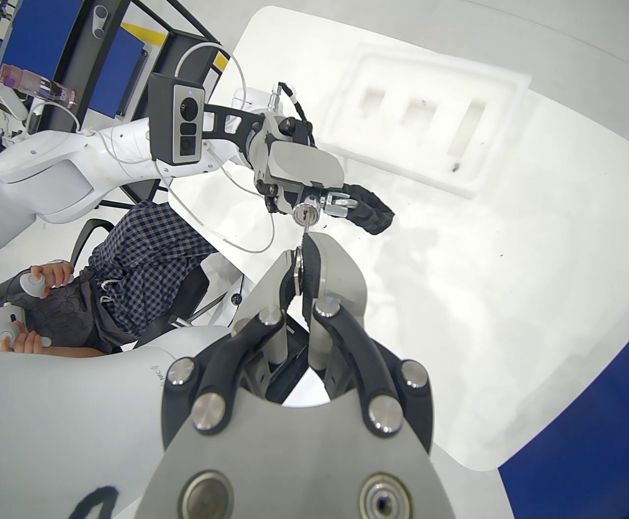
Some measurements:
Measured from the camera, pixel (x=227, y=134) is twenty-seven centimetres away.
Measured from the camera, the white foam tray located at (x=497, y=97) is thirty-six centimetres away.
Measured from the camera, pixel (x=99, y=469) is twenty-two centimetres away.
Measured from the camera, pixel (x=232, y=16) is one hundred thirty-five centimetres away.
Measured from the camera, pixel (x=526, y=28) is eighty-two centimetres away.
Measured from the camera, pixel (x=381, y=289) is forty-seven centimetres away.
